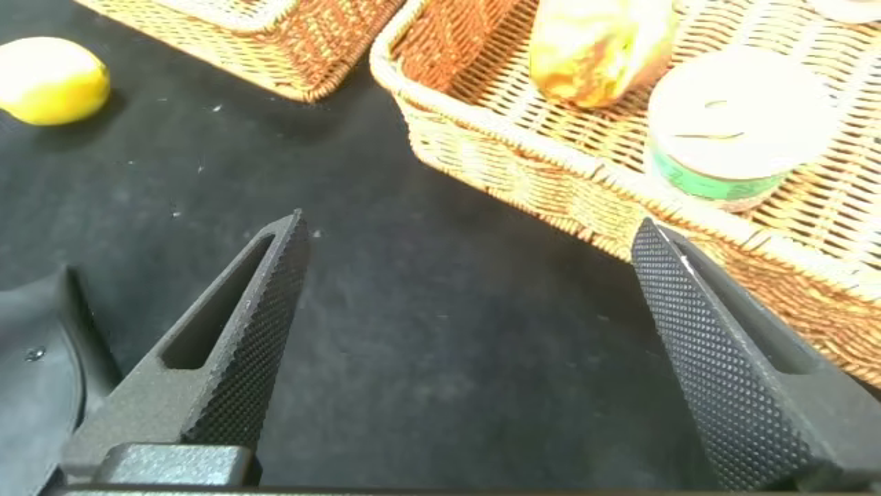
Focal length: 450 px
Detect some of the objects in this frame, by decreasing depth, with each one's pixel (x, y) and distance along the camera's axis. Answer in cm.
- yellow lemon: [43, 80], 34.7 cm
- wicker basket: [300, 50], 29.1 cm
- wicker basket: [456, 70], 27.8 cm
- yellow plastic-wrapped food: [584, 53], 19.7 cm
- tin can: [727, 127], 18.6 cm

